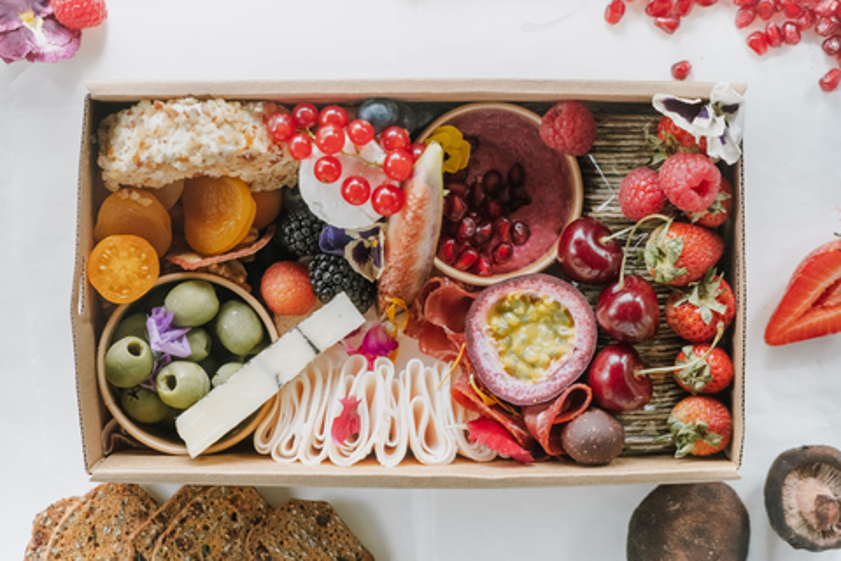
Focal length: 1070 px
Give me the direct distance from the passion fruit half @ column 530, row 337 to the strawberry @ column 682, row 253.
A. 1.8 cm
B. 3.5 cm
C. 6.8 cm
C
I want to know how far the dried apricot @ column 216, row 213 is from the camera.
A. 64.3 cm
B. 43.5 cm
B
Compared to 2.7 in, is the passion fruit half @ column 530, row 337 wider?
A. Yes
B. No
B
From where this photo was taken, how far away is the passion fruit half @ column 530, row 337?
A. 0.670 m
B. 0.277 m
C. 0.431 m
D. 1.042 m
C
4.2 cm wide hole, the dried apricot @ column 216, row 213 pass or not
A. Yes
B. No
A
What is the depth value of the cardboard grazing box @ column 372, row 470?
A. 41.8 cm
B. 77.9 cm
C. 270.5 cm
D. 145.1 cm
A
